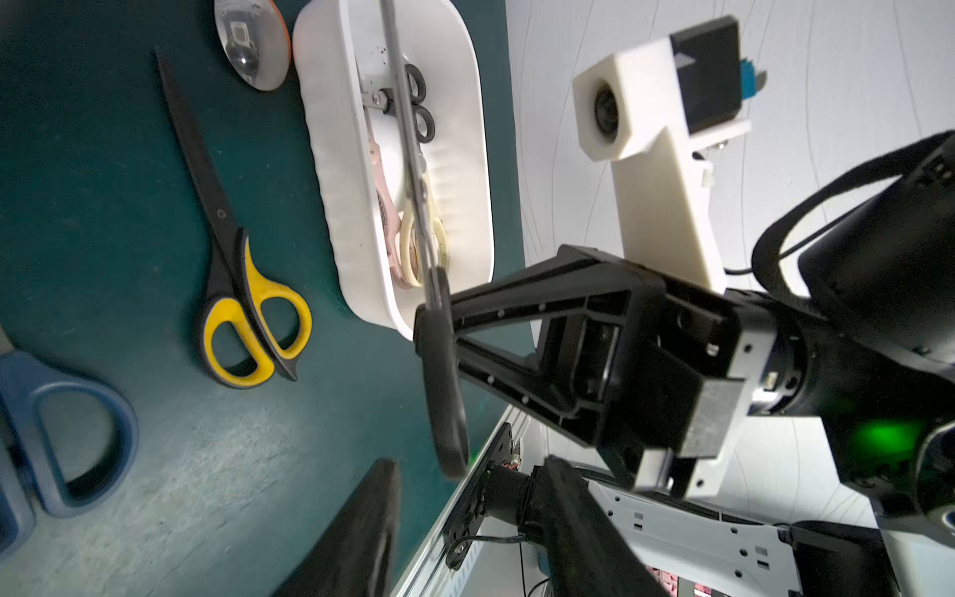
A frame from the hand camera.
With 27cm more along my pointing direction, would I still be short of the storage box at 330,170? no
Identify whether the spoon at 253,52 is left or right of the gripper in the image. Looks like left.
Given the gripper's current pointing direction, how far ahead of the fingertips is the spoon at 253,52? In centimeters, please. Roughly 16.9cm.
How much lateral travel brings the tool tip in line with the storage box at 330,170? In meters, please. 0.095m left, approximately.
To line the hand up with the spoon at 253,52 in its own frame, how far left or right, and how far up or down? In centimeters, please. Move 12.7cm left and 11.6cm up.
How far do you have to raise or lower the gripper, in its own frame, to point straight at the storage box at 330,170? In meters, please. Shift 0.054m up.
